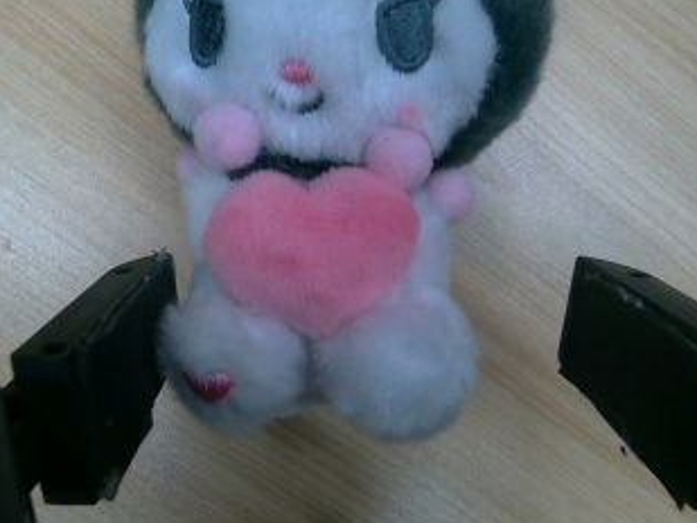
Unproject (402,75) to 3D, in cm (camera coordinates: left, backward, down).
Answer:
(-0.8, -7.2, -2.7)

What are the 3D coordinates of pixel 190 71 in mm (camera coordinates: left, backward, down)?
(25, -76, -30)

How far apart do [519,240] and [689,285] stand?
4.8 cm

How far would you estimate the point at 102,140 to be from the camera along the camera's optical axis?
0.112m

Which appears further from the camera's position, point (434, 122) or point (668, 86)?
point (668, 86)

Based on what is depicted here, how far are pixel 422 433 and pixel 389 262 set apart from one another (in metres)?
0.025

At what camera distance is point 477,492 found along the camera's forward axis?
0.128 metres

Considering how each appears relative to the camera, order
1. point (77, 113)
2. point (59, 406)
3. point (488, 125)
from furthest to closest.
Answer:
point (77, 113)
point (488, 125)
point (59, 406)

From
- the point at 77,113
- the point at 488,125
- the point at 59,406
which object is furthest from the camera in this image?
the point at 77,113

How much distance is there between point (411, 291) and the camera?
0.073 m

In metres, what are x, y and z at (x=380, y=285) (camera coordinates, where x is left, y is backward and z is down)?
(-0.004, -0.069, 0.003)

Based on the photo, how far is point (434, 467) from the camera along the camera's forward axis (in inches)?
4.96

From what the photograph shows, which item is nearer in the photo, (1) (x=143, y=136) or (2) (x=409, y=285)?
(2) (x=409, y=285)

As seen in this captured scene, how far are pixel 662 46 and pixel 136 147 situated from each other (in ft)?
0.438

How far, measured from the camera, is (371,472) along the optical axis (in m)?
0.124

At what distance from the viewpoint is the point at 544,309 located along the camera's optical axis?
0.417 ft

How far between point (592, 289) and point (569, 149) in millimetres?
54

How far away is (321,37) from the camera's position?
7.0 cm

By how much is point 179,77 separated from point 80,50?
0.052 m

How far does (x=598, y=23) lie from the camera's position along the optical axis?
0.411 feet

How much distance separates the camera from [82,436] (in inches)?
2.41

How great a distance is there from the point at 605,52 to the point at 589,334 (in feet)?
0.260

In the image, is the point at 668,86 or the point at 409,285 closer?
the point at 409,285
